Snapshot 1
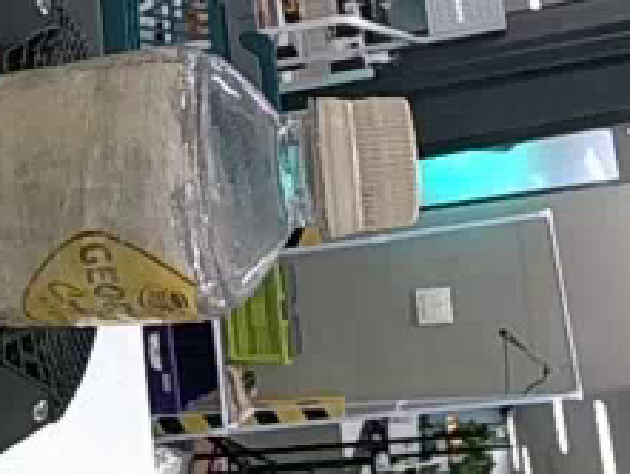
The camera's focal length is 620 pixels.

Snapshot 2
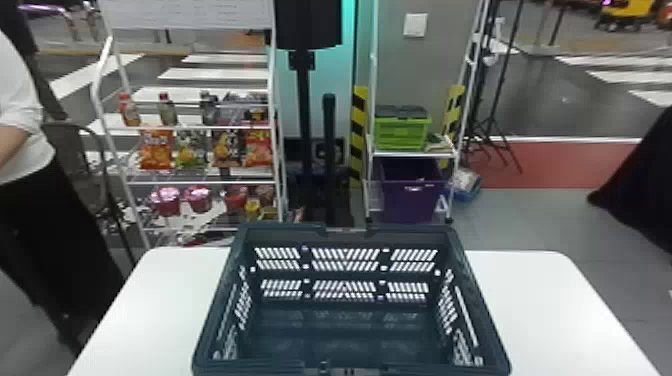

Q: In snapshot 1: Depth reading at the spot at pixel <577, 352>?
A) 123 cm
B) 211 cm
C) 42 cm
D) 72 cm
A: B
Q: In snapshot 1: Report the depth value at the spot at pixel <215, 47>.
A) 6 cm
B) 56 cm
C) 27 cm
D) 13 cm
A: B
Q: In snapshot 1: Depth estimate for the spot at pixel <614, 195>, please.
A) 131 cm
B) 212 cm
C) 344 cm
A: B
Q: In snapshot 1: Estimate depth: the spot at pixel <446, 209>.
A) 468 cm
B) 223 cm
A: B
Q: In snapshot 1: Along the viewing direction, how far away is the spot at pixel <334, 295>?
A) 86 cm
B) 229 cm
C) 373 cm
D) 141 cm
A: B
